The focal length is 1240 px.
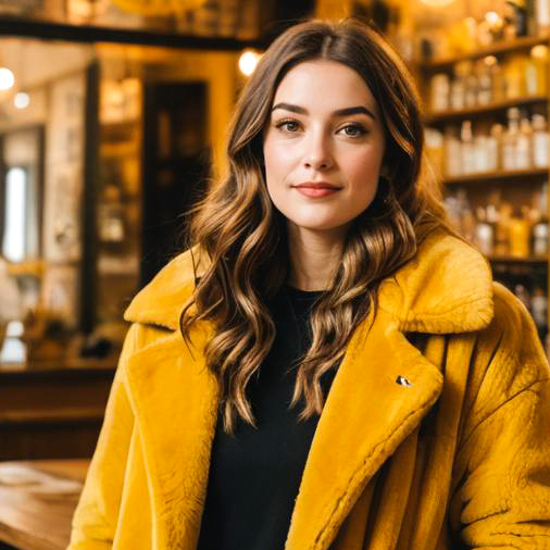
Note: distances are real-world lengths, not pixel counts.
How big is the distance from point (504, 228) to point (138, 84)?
256 cm

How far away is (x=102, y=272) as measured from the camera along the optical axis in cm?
734

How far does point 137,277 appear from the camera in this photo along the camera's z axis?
7.30 metres

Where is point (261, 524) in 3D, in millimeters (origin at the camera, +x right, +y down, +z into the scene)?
(-20, 369, 1842)

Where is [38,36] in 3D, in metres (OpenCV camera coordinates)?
(-1.21, -1.22, 6.35)

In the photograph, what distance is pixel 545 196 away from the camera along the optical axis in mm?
6217

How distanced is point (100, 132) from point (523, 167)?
286 centimetres

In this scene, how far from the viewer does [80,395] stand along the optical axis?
6.54 metres

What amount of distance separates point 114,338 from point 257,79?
5416 mm

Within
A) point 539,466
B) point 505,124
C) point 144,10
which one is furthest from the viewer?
point 505,124

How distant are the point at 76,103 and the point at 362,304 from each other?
5956 mm

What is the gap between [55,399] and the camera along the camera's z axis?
6.47 metres

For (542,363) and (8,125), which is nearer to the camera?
(542,363)

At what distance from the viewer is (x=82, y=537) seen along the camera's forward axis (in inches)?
80.0

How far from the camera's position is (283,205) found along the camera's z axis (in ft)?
6.22

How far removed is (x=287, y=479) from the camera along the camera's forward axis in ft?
6.01

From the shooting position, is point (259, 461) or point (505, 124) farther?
point (505, 124)

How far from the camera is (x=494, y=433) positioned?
5.88ft

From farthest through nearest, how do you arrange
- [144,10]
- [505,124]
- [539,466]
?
[505,124], [144,10], [539,466]

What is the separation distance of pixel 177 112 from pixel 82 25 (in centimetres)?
125

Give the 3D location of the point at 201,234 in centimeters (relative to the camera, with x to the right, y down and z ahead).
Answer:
(-12, -7, 206)

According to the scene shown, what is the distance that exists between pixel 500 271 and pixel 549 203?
2.46 feet
